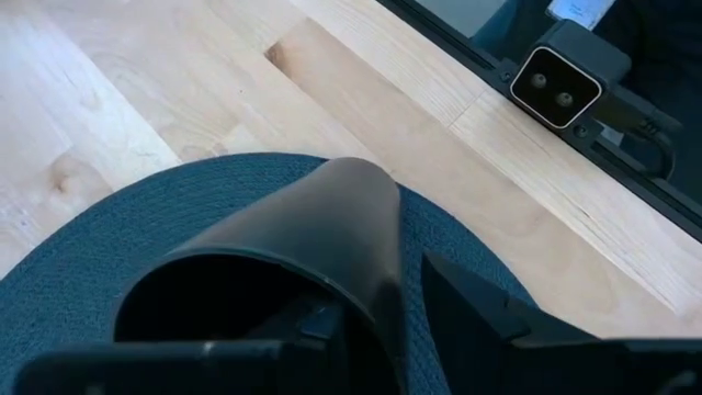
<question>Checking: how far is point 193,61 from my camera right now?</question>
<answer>About 26cm.</answer>
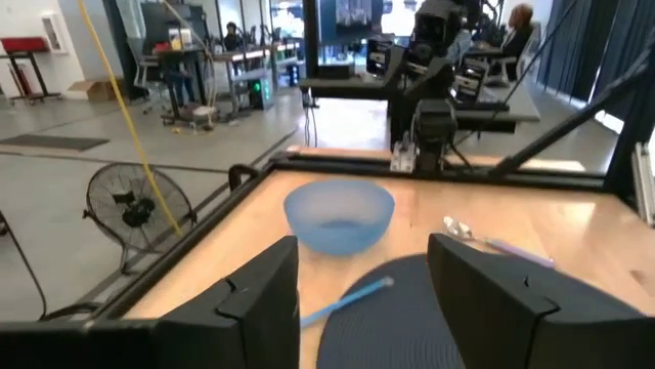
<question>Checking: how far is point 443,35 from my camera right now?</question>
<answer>About 45cm.</answer>
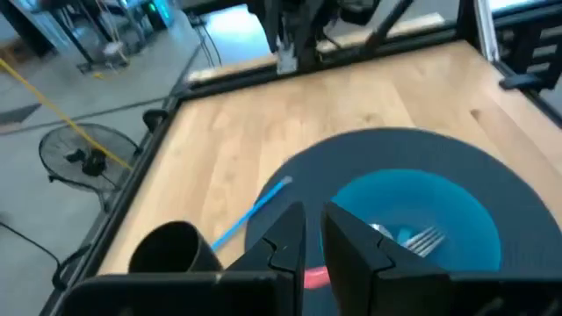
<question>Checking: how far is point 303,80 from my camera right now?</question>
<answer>About 70cm.</answer>
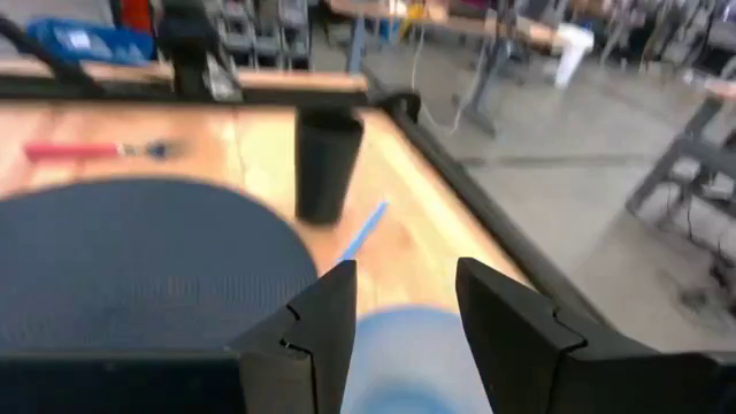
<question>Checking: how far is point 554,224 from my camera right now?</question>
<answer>About 210cm.</answer>
